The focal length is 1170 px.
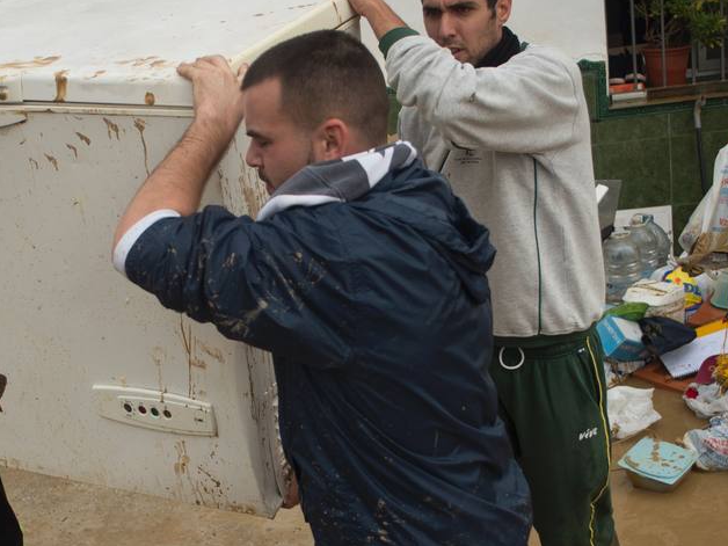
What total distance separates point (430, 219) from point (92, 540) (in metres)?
2.77

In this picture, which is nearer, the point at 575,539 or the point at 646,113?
the point at 575,539

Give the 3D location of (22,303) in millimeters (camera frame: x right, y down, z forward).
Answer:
(-702, 63, 2418)

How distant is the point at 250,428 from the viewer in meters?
2.30

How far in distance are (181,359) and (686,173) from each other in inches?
172

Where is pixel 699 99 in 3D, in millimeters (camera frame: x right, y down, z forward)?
(1720, -889, 5994)

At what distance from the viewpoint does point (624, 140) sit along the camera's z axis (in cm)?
609

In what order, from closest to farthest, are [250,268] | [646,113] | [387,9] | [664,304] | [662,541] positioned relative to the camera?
[250,268] → [387,9] → [662,541] → [664,304] → [646,113]

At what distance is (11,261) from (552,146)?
122 centimetres

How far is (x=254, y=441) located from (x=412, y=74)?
0.86m

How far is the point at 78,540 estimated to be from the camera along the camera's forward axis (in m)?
4.32

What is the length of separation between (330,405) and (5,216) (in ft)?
2.61

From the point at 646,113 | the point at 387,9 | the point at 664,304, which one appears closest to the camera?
the point at 387,9

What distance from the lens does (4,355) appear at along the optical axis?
250 centimetres

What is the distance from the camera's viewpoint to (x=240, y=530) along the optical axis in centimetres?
422

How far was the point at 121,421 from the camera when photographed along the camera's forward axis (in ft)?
7.95

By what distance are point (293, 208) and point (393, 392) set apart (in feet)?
1.19

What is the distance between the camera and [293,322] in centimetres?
191

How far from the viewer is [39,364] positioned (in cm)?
246

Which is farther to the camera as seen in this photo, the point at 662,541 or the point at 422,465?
the point at 662,541

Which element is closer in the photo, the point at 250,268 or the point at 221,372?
the point at 250,268

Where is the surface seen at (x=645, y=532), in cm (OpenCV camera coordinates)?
(96, 88, 391)

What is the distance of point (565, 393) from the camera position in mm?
2881
